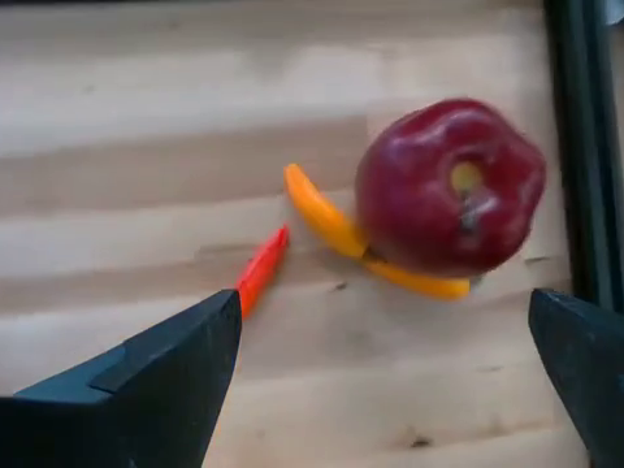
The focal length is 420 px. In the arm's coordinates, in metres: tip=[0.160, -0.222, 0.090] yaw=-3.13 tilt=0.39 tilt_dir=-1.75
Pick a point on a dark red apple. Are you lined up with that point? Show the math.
Dark red apple: at (451, 185)
Where the gripper would land: (358, 277)
Offset right in the picture ≈ 0.022 m
Offset up in the picture ≈ 0.035 m
Picture right, in the arm's axes = (cos(yaw), sin(yaw)) = (cos(-3.13), sin(-3.13)) = (-1.000, -0.012)
Picture up, in the arm's axes = (-sin(yaw), cos(yaw)) = (0.012, -1.000)
Move = offset right × picture right + offset up × picture up = 0.022 × (-1.000, -0.012) + 0.035 × (0.012, -1.000) = (-0.022, -0.035) m
New position = tip + move = (0.160, -0.222) + (-0.022, -0.035) = (0.138, -0.257) m
Distance to move = √((-0.022)² + (-0.035)²) = 0.041 m
Lined up (within 0.02 m)? 0.041 ≥ 0.02, so no
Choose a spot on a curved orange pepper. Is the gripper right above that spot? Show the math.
Curved orange pepper: at (345, 237)
Where the gripper would land: (358, 277)
Offset right in the picture ≈ -0.008 m
Offset up in the picture ≈ 0.019 m
Picture right, in the arm's axes = (cos(yaw), sin(yaw)) = (cos(-3.13), sin(-3.13)) = (-1.000, -0.012)
Picture up, in the arm's axes = (-sin(yaw), cos(yaw)) = (0.012, -1.000)
Move = offset right × picture right + offset up × picture up = -0.008 × (-1.000, -0.012) + 0.019 × (0.012, -1.000) = (0.008, -0.019) m
New position = tip + move = (0.160, -0.222) + (0.008, -0.019) = (0.168, -0.241) m
Distance to move = √(0.008² + (-0.019)²) = 0.021 m
Lined up (within 0.02 m)? 0.021 ≥ 0.02, so no
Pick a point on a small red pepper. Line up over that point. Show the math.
Small red pepper: at (260, 271)
Where the gripper would land: (358, 277)
Offset right in the picture ≈ -0.047 m
Offset up in the picture ≈ 0.004 m
Picture right, in the arm's axes = (cos(yaw), sin(yaw)) = (cos(-3.13), sin(-3.13)) = (-1.000, -0.012)
Picture up, in the arm's axes = (-sin(yaw), cos(yaw)) = (0.012, -1.000)
Move = offset right × picture right + offset up × picture up = -0.047 × (-1.000, -0.012) + 0.004 × (0.012, -1.000) = (0.047, -0.003) m
New position = tip + move = (0.160, -0.222) + (0.047, -0.003) = (0.207, -0.225) m
Distance to move = √(0.047² + (-0.003)²) = 0.047 m
Lined up before the move (within 0.02 m)? 0.047 ≥ 0.02, so no
